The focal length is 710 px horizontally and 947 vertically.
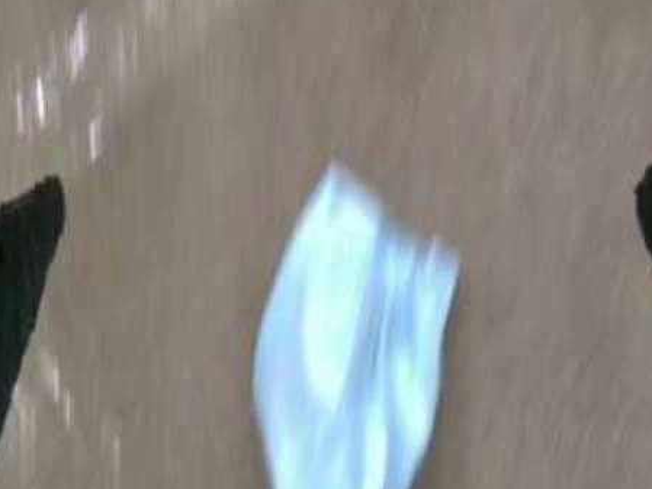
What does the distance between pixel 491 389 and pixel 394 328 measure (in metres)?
0.051

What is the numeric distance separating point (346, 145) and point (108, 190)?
96 mm

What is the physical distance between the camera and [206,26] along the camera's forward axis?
0.948 ft

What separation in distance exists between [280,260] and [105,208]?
2.83 inches

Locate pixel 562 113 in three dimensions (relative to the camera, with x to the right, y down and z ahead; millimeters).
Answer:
(96, -40, 290)

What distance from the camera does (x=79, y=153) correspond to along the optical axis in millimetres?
281

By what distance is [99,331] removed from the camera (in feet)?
0.893

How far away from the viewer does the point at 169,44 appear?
28.8 centimetres

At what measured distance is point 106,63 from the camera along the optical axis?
0.937 feet

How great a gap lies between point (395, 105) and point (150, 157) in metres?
0.100

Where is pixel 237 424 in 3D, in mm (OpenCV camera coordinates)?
(-34, 51, 270)

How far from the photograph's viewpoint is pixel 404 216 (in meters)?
0.282

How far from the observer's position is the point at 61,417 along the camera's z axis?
268 millimetres

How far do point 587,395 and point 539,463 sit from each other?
2.7 cm

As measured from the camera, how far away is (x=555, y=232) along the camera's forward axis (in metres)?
0.283

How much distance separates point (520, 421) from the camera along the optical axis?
0.898ft

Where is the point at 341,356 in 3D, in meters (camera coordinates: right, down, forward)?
(0.005, 0.029, 0.247)

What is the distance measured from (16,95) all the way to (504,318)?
0.679 feet
